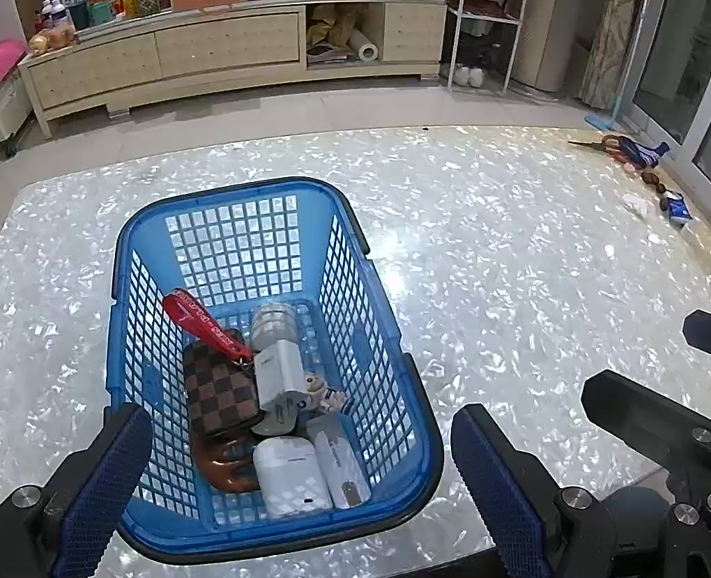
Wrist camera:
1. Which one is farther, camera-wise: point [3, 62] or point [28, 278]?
point [3, 62]
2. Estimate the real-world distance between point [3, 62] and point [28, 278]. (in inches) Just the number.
63.9
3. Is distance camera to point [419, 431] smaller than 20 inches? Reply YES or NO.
YES
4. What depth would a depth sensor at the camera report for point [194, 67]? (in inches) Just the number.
57.6
